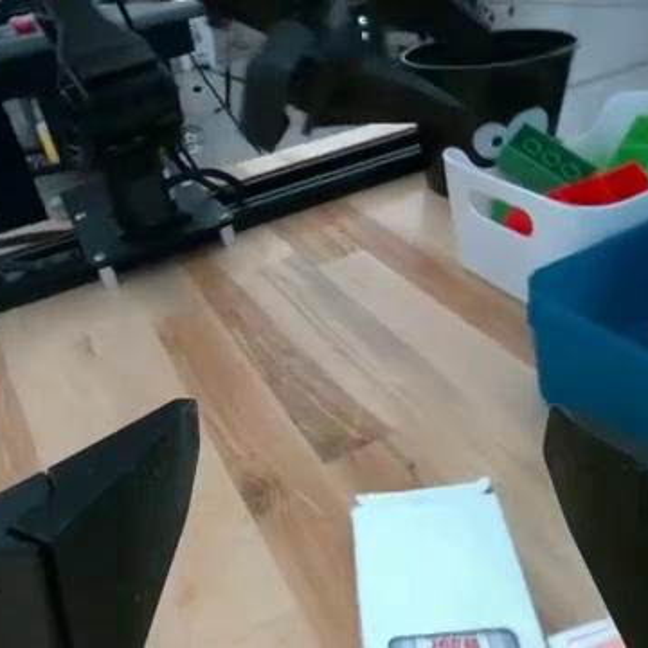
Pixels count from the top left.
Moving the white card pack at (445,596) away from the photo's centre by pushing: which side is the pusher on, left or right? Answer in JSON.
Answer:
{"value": "left"}
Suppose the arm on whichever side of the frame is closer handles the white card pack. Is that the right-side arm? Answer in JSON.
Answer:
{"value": "yes"}
